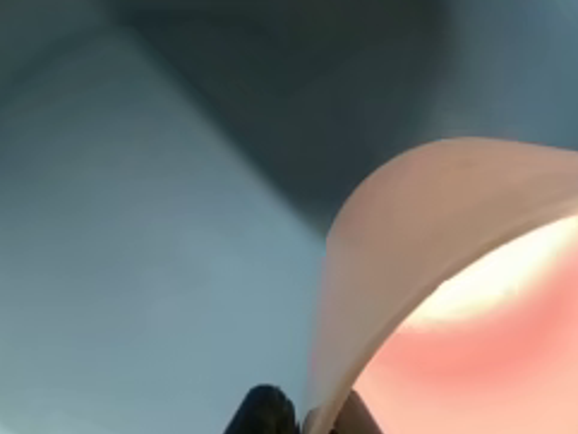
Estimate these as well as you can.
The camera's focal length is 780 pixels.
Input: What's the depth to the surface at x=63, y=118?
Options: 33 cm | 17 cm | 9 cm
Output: 17 cm
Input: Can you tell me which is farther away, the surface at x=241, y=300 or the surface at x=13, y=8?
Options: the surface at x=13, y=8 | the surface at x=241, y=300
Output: the surface at x=241, y=300
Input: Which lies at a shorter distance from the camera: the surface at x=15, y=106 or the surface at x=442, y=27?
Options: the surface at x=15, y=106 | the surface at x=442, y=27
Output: the surface at x=15, y=106
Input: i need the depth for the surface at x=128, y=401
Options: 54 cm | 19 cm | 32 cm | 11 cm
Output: 19 cm
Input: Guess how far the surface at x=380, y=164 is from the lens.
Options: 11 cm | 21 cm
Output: 21 cm
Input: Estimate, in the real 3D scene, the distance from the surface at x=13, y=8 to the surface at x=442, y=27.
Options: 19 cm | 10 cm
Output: 10 cm
